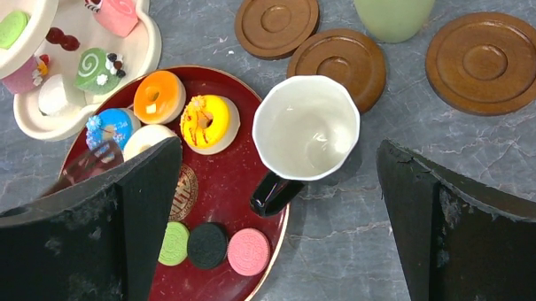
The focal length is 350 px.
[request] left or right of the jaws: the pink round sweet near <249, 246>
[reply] Left.
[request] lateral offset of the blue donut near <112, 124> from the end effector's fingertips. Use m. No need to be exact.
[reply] 0.20 m left.
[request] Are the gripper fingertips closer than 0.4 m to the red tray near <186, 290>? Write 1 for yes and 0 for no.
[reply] 1
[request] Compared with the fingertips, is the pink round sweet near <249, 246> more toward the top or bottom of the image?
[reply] Bottom.
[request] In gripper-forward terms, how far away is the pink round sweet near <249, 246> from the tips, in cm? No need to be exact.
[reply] 3 cm.
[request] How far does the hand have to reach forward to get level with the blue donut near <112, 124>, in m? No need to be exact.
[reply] 0.17 m.
